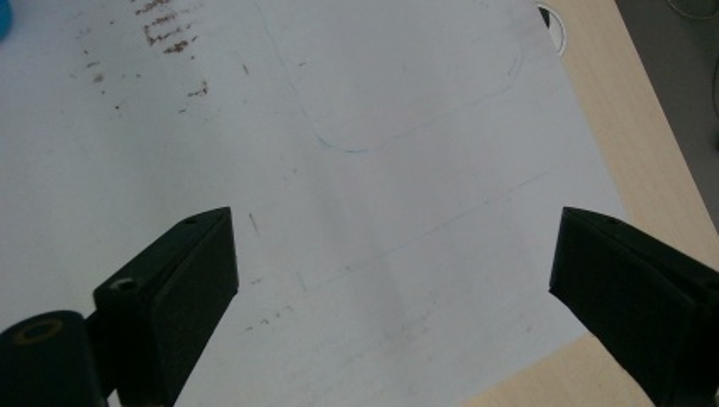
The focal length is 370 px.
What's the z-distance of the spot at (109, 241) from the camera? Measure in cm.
The depth is 24.0cm.

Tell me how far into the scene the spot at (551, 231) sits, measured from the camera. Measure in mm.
Maybe 282mm.

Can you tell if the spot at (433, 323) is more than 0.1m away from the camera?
yes

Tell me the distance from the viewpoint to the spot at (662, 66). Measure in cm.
It's 109.8cm away.

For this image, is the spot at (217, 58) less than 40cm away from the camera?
yes

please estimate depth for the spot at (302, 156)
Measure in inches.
I'd say 10.2in.

